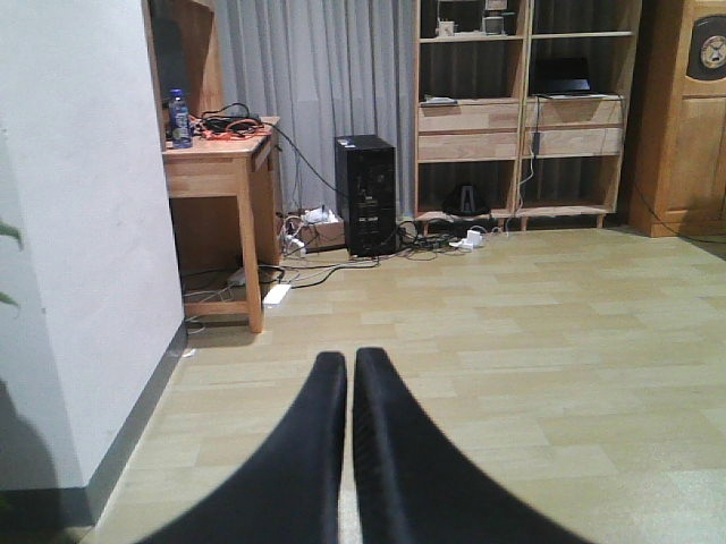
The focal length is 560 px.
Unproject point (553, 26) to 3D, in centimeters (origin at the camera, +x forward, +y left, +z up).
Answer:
(335.3, -120.0, 131.3)

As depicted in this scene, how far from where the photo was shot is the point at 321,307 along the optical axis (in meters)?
2.46

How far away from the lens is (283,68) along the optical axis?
3.45 m

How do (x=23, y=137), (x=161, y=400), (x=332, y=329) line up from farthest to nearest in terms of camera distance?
(x=332, y=329)
(x=161, y=400)
(x=23, y=137)

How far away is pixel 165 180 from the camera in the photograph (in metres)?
2.00

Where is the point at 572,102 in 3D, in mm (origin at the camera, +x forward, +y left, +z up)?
(3147, -1235, 811)

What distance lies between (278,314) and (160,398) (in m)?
0.69

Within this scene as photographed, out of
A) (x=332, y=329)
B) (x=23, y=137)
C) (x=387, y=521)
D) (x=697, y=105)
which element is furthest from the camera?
(x=697, y=105)

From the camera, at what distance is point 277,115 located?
352.4 cm

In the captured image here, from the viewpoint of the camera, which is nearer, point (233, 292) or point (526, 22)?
point (233, 292)

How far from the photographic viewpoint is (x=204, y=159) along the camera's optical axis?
2.02 m

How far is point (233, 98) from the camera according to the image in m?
3.50

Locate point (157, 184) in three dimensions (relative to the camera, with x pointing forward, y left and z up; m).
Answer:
(1.899, 0.649, 0.216)

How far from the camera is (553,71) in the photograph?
3323mm

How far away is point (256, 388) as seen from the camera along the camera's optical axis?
6.136 ft

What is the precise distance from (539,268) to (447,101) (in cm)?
104.1

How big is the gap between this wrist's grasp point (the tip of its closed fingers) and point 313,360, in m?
1.95

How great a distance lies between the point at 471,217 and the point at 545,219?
0.57 meters

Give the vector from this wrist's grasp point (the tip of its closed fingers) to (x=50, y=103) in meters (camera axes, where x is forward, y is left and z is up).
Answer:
(1.077, 0.633, 0.336)

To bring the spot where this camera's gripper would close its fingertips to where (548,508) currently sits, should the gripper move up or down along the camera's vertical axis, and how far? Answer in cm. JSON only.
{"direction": "down", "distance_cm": 58.6}

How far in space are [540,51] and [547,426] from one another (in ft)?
8.26

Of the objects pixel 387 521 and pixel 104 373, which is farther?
pixel 104 373

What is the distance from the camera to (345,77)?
348.9cm

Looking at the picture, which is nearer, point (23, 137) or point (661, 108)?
point (23, 137)

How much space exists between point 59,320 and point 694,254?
3.00 metres

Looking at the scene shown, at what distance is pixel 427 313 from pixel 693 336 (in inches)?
39.19

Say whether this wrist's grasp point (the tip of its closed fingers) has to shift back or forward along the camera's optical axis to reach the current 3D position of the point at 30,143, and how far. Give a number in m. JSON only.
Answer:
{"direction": "forward", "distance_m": 0.994}
